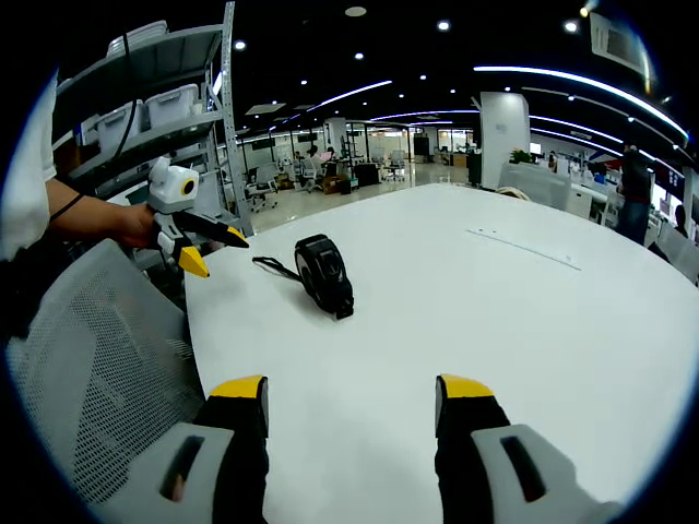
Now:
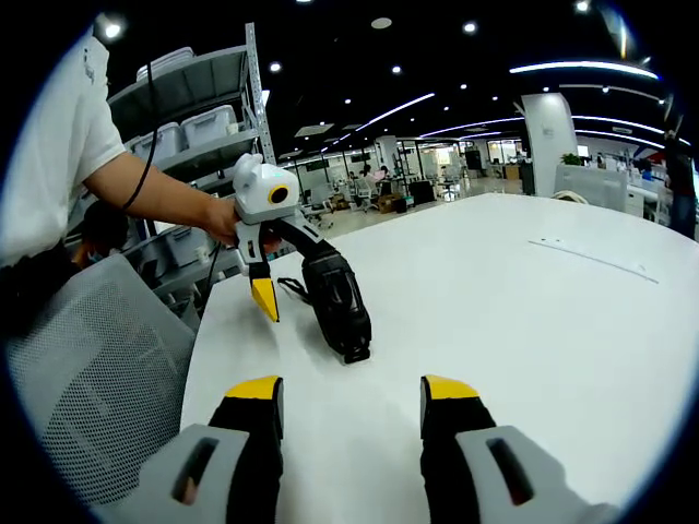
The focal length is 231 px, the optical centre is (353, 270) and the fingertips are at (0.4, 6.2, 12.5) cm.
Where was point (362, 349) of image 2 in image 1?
[347, 308]
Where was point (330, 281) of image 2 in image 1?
[325, 259]
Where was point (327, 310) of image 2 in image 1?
[322, 280]
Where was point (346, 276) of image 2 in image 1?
[337, 255]
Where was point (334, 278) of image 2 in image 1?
[328, 257]
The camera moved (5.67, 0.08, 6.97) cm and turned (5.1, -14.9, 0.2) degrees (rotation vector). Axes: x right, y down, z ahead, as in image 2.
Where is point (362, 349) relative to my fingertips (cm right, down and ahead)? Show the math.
Match in image 1: (347, 308)
Lens distortion: small
Corrected for the turn = (347, 308) rotated by (-5.1, 14.9, -0.2) degrees = (409, 331)
Disparity in x = 409 - 362 = 47 px
Pixels from centre = 409 - 353 = 56 px
Depth = (focal length * move right - pixels from centre * move ahead) / disparity = (231 * 5.67 - 56 * 6.97) / 47 = (1309.77 - 390.32) / 47 = 919.45 / 47 = 19.6 cm
Right of the camera ≈ 0.8 cm
Down from the camera ≈ 7.0 cm
Offset = (right, down, depth) - fingertips = (0.8, 7.0, 19.6) - (0.4, 6.2, 12.5) = (0.4, 0.8, 7.1) cm
Between the fingers? no
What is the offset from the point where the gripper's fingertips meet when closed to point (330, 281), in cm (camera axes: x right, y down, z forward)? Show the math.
Match in image 1: (325, 259)
Lens distortion: small
Corrected for the turn = (325, 259) rotated by (-5.1, 14.9, -0.2) degrees = (385, 280)
Disparity in x = 385 - 330 = 55 px
Pixels from centre = 385 - 353 = 32 px
Depth = (focal length * move right - pixels from centre * move ahead) / disparity = (231 * 5.67 - 32 * 6.97) / 55 = (1309.77 - 223.04) / 55 = 1086.73 / 55 = 19.8 cm
Right of the camera = (x - centre x) * depth / focal length = (330 - 353) * 19.8 / 231 = -2.0 cm
Down from the camera = (y - centre y) * depth / focal length = (281 - 270) * 19.8 / 231 = 0.9 cm
Offset = (right, down, depth) - fingertips = (-2.0, 0.9, 19.8) - (0.4, 6.2, 12.5) = (-2.4, -5.3, 7.3) cm
Between the fingers? no
